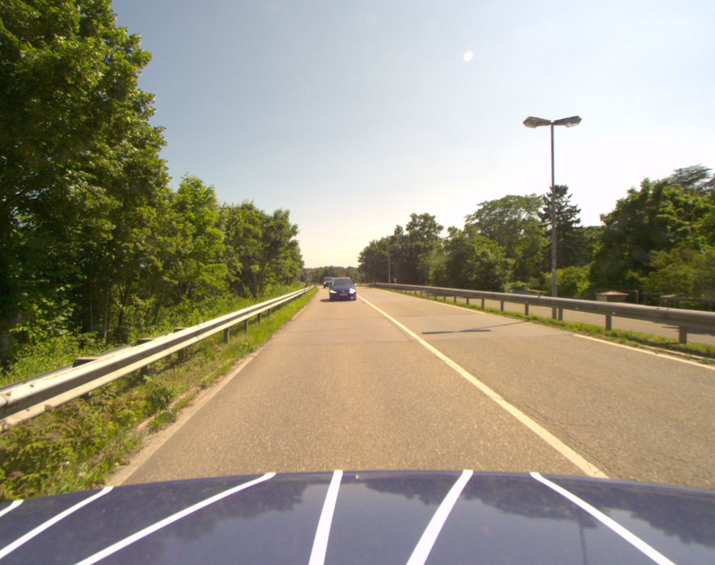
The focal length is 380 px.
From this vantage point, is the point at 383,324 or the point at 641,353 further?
the point at 383,324

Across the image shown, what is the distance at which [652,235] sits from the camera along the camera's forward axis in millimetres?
20561

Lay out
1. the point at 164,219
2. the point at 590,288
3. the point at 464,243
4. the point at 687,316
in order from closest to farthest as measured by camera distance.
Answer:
the point at 164,219
the point at 687,316
the point at 590,288
the point at 464,243

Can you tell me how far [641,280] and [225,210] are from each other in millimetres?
23424

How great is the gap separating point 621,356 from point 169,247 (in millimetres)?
12403

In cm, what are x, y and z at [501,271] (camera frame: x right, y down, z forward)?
(1138, -93, 3118)

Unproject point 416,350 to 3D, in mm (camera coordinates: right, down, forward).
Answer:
(1366, 1615, 9231)

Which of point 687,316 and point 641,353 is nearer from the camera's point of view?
point 641,353

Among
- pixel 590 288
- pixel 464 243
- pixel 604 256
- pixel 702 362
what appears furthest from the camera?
pixel 464 243

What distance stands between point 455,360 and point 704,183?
79.1 m

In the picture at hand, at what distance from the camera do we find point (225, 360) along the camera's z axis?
7458mm

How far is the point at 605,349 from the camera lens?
8.66 meters

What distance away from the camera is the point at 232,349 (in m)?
8.58

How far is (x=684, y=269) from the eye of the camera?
19837mm

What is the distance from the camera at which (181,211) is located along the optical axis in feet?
49.4

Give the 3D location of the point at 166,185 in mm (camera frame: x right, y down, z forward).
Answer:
(-4388, -2208, 8507)

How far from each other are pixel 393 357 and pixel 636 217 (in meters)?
19.6

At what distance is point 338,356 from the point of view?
28.5ft

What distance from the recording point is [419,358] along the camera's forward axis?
8376 millimetres

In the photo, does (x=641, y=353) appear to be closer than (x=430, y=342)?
Yes

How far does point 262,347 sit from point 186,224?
8.26 m

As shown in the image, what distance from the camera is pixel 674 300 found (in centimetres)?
1615

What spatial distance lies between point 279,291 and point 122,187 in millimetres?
29280
